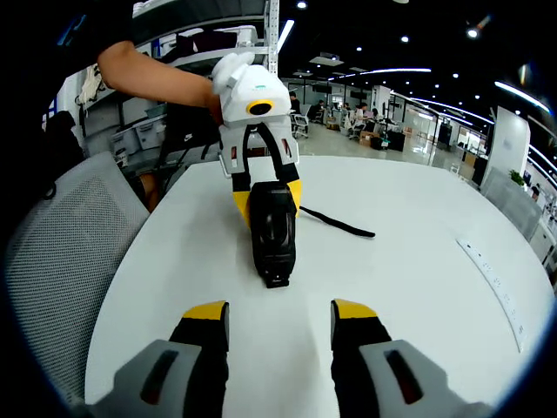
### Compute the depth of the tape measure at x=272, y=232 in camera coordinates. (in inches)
The tape measure at x=272, y=232 sits about 7 in away.

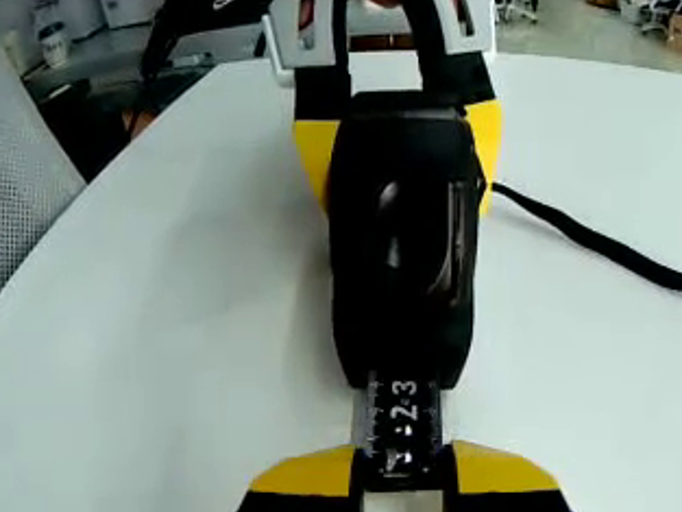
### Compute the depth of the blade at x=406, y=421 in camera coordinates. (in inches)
The blade at x=406, y=421 sits about 5 in away.

